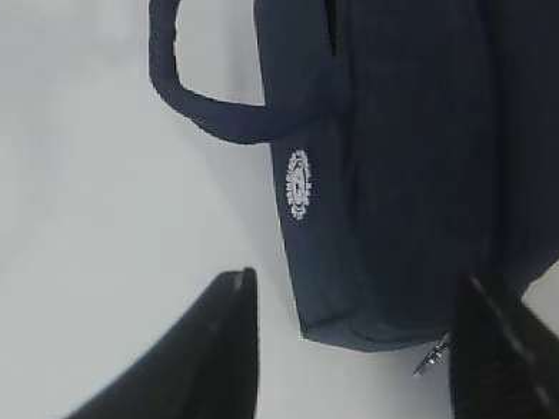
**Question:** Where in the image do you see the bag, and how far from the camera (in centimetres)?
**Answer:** (442, 73), 23 cm

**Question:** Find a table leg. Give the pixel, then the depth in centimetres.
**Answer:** I can't spot any table leg.

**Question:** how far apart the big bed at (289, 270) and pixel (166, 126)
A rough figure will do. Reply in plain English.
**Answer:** This image doesn't seem to have a big bed in it.

